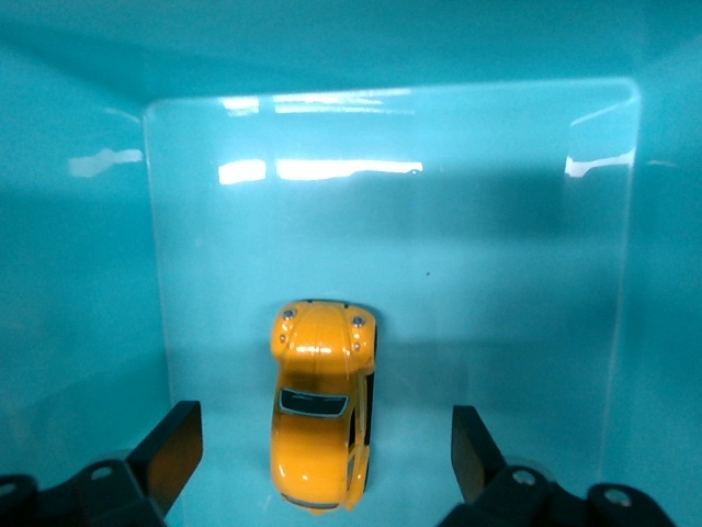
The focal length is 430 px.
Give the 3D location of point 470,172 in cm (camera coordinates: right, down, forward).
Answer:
(5.1, -4.2, 18.8)

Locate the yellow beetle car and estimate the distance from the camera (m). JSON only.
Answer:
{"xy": [318, 412], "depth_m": 0.181}

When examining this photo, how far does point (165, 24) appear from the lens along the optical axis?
0.12 m

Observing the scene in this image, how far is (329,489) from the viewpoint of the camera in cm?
18.4

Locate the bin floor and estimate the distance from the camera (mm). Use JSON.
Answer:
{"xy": [460, 275], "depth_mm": 198}

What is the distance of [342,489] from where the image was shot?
0.19 m

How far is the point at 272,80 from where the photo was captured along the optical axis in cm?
17.4

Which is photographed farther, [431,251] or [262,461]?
[262,461]

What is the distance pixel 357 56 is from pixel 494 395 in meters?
0.16

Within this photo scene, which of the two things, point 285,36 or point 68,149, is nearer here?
point 285,36

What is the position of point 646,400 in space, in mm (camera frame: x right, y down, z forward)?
(120, 54, 173)

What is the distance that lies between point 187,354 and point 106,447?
5.5 cm

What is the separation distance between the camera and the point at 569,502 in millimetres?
103

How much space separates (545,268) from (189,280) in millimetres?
172

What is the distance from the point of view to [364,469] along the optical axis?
203 millimetres

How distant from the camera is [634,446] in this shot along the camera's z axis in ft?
0.60

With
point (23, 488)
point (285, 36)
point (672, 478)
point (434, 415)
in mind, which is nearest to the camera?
point (23, 488)

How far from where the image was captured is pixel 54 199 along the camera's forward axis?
0.16m

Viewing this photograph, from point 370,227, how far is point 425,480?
0.442ft
